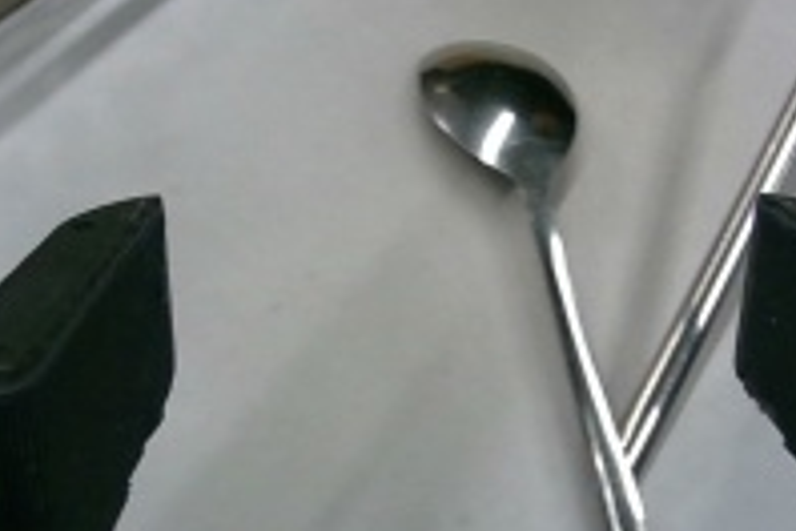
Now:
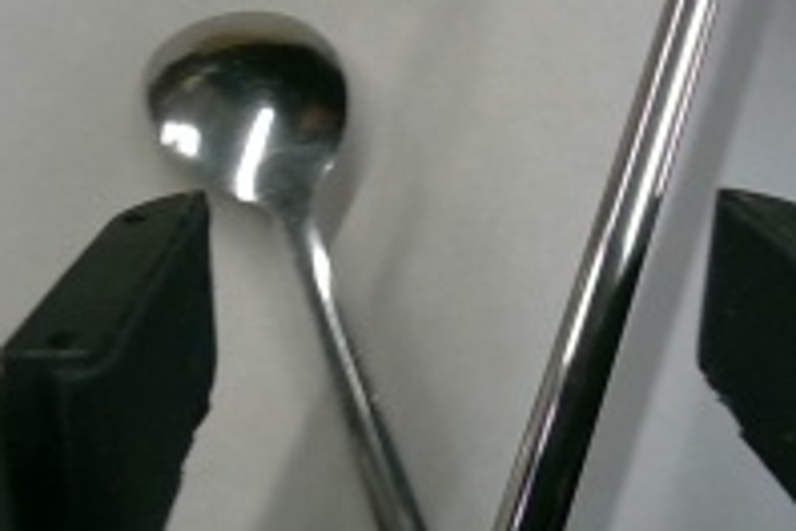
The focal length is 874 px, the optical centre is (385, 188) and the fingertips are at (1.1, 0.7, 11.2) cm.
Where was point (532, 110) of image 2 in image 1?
[712, 154]
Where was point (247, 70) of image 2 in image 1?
[496, 81]
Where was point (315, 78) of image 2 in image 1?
[547, 94]
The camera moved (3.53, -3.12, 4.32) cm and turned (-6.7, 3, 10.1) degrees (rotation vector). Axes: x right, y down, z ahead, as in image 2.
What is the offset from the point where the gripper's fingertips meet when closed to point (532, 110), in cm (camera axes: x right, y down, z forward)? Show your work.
Same point in image 1: (712, 154)
Lens distortion: small
With the camera's turn undone = (712, 154) rotated by (6.7, -3, -10.1) degrees = (646, 0)
Disparity in x = 646 − 532 = 114 px
Pixels from centre = 646 − 385 = 261 px
Depth = (focal length × move right − pixels from centre × move ahead) / disparity = (874 × 3.53 − 261 × 4.32) / 114 = (3085.22 − 1127.52) / 114 = 1957.7 / 114 = 17.2 cm
Right of the camera = (x − centre x) × depth / focal length = (532 − 385) × 17.2 / 874 = 2.9 cm
Down from the camera = (y − centre y) × depth / focal length = (110 − 188) × 17.2 / 874 = -1.5 cm
Offset = (right, down, depth) − fingertips = (2.9, -1.5, 17.2) − (1.1, 0.7, 11.2) = (1.8, -2.2, 6.0) cm
Between the fingers? no
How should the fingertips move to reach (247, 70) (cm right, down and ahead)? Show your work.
Same point in image 1: (496, 81)
Lens distortion: small
With the camera's turn undone = (496, 81) rotated by (6.7, -3, -10.1) degrees = (422, -38)
Disparity in x = 422 − 247 = 175 px
Pixels from centre = 422 − 385 = 37 px
Depth = (focal length × move right − pixels from centre × move ahead) / disparity = (874 × 3.53 − 37 × 4.32) / 175 = (3085.22 − 159.84) / 175 = 2925.38 / 175 = 16.7 cm
Right of the camera = (x − centre x) × depth / focal length = (247 − 385) × 16.7 / 874 = -2.6 cm
Down from the camera = (y − centre y) × depth / focal length = (70 − 188) × 16.7 / 874 = -2.3 cm
Offset = (right, down, depth) − fingertips = (-2.6, -2.3, 16.7) − (1.1, 0.7, 11.2) = (-3.7, -3.0, 5.5) cm
Between the fingers? no
